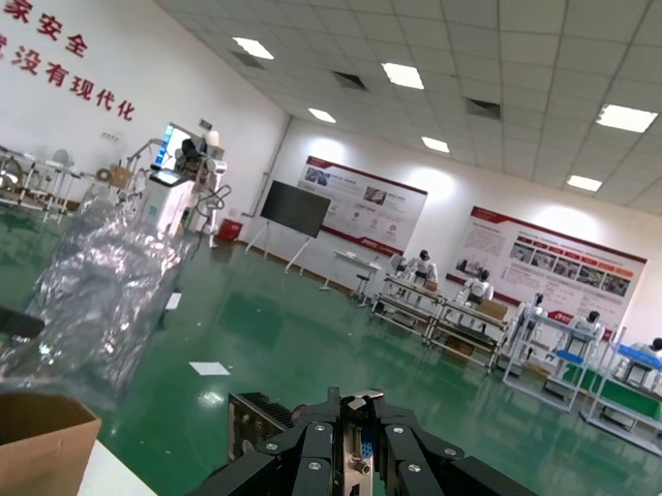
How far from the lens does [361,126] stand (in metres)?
8.195

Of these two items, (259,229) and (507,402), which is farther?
(259,229)

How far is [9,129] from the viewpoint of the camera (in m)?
4.941

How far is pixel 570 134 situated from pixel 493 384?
355.2 centimetres

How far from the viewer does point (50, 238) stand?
435.5cm

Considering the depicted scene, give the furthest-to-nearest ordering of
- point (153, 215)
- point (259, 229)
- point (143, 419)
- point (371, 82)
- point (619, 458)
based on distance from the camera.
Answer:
1. point (259, 229)
2. point (371, 82)
3. point (619, 458)
4. point (153, 215)
5. point (143, 419)

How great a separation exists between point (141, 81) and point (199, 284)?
3604 mm

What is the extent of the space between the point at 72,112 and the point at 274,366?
15.520ft

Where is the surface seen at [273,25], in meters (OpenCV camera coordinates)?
(-0.819, -3.102, 5.531)

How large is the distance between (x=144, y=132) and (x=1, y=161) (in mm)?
2104

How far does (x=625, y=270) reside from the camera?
681.8 centimetres

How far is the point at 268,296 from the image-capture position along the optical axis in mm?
5562

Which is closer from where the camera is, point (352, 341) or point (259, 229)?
point (352, 341)

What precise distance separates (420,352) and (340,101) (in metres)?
4.571

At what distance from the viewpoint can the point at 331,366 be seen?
385.2cm

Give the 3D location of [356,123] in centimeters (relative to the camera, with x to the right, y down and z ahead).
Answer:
(46.7, -256.5, 816.2)

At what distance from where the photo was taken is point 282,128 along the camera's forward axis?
9.100 metres

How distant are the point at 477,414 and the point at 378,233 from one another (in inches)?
179.35

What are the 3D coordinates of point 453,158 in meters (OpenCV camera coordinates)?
(2.381, -1.823, 8.005)

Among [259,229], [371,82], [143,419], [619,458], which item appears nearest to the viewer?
[143,419]

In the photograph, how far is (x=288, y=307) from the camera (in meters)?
5.340

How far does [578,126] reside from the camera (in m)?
5.142

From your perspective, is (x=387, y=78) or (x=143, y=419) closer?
(x=143, y=419)
